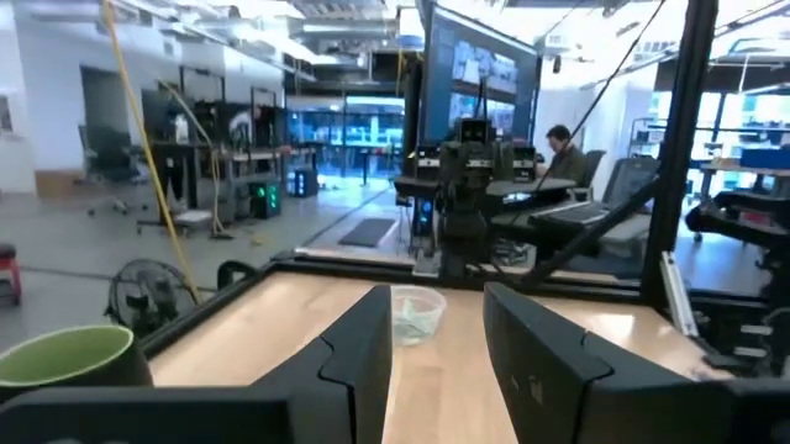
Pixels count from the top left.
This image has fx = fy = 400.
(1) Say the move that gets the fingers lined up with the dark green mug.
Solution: 278 millimeters to the left, 161 millimeters down
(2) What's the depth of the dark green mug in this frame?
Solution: ~332 millimeters
